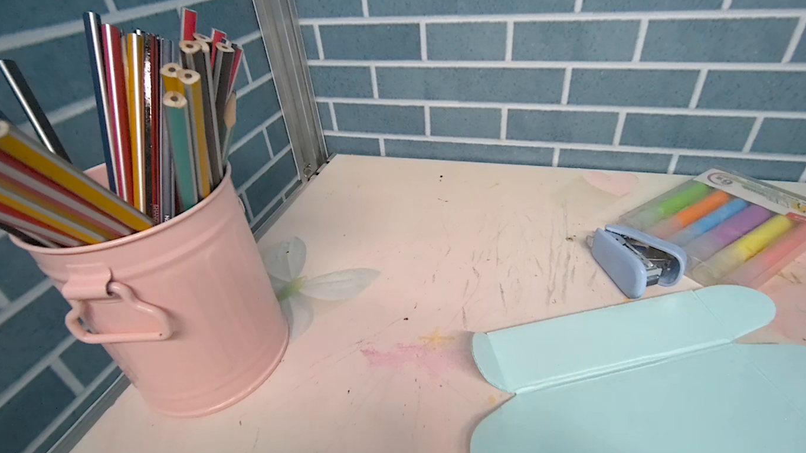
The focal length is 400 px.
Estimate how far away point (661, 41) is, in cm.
38.6
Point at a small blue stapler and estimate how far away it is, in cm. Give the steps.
Pixel: (639, 260)
Endpoints: (623, 293), (646, 233)
Size in pixels = √((646 − 623)² + (293 − 233)²) = 64 px
Real size ≈ 4.7 cm
Distance = focal length × real size / size in pixels = 400 × 4.7 / 64 = 29.4 cm
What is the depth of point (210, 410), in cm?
23.4
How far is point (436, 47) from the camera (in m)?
0.443
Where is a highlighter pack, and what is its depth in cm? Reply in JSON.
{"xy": [742, 226], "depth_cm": 31.4}
